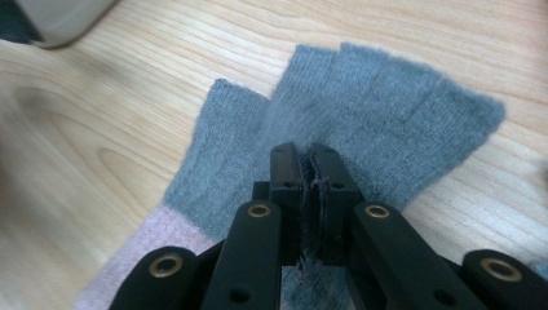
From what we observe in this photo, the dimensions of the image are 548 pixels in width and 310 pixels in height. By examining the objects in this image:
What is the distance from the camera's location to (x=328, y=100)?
0.358 feet

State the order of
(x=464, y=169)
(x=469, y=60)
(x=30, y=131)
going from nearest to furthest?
(x=464, y=169)
(x=469, y=60)
(x=30, y=131)

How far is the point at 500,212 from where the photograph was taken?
0.11 meters

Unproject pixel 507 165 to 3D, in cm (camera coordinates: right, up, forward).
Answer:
(10.0, -0.4, 11.8)

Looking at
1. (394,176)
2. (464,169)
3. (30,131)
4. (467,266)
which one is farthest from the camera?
(30,131)

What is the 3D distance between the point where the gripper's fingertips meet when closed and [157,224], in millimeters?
71

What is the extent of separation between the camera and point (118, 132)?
156 millimetres

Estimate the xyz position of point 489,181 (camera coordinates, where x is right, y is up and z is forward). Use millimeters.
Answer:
(91, -11, 117)

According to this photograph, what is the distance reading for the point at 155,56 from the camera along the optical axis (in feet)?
0.57

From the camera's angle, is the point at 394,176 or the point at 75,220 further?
the point at 75,220

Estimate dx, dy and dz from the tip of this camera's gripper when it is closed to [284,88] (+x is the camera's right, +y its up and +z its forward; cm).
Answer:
(-0.4, 3.6, 0.4)

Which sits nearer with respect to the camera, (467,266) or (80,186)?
(467,266)

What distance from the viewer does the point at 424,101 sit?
10.3cm

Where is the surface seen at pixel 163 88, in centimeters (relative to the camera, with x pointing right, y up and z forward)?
(-6.4, 3.9, 16.3)

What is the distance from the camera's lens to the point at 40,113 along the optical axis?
6.70 inches

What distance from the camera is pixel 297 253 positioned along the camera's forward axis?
0.259ft

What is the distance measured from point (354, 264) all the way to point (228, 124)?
0.217 feet

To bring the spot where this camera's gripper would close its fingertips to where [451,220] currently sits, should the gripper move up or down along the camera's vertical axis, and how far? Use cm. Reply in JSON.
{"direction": "down", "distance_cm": 1.8}

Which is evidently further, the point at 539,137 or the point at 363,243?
the point at 539,137

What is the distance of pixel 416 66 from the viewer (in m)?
0.12

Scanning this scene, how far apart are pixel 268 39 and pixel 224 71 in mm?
33

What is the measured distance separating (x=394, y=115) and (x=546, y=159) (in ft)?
0.24

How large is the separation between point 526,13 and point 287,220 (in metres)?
0.17

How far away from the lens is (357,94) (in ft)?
0.35

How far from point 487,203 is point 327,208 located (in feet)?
0.27

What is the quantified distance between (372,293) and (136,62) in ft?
0.59

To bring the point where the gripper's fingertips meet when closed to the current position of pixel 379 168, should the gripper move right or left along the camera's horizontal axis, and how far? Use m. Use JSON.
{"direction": "right", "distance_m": 0.028}
